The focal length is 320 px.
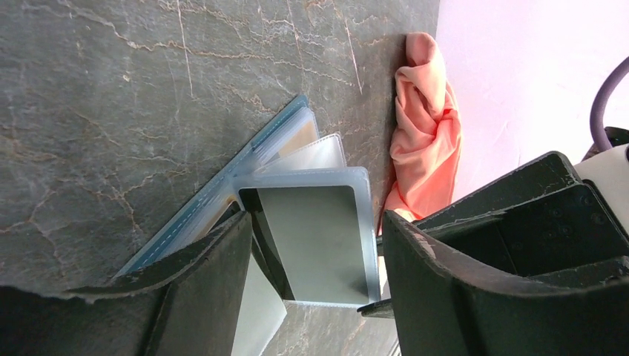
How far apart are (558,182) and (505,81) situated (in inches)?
19.58

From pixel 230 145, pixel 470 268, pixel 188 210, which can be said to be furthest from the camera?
pixel 230 145

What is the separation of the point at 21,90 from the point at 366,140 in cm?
27.0

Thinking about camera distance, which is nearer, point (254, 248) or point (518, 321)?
point (518, 321)

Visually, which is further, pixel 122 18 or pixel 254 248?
pixel 254 248

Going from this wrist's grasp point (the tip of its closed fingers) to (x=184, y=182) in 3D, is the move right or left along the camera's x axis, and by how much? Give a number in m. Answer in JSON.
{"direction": "left", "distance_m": 0.054}

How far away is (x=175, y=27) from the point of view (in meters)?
0.120

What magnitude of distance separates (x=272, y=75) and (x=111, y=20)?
86 millimetres

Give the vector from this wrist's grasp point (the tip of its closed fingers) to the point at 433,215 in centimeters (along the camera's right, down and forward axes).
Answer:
(6.6, 0.2, 3.0)

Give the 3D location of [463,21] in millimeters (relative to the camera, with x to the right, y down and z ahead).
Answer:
(279, -304, 616)

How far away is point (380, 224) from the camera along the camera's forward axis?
401 millimetres

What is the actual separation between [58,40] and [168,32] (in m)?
0.037

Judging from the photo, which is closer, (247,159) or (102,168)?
(102,168)

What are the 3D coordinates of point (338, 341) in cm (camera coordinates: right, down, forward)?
(1.9, 16.2, 31.8)

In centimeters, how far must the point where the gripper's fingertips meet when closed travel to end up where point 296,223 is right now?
0.9

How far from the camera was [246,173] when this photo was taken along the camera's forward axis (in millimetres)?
158

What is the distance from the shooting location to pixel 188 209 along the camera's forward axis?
0.131 m

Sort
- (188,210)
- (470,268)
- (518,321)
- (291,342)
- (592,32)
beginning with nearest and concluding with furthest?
(518,321) < (470,268) < (188,210) < (291,342) < (592,32)

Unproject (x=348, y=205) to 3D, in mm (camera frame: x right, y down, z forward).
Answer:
(13, 11, 138)

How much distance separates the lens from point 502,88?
578mm

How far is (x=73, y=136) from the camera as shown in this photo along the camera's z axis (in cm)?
9.4

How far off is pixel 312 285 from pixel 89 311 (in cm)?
13.5

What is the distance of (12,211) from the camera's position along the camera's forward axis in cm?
8.4

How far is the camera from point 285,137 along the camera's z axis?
0.592 feet

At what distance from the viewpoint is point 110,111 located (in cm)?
10.3

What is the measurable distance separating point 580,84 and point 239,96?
0.609 metres

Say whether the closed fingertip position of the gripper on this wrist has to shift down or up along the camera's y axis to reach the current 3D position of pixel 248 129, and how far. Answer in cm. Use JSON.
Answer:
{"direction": "up", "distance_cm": 4.4}
